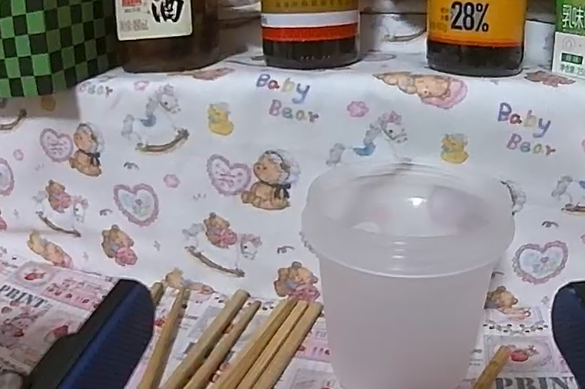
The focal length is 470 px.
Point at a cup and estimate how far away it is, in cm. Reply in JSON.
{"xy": [406, 240], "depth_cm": 17.4}
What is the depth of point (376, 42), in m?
0.343
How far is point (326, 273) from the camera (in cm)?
19.8
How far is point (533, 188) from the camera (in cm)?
25.6
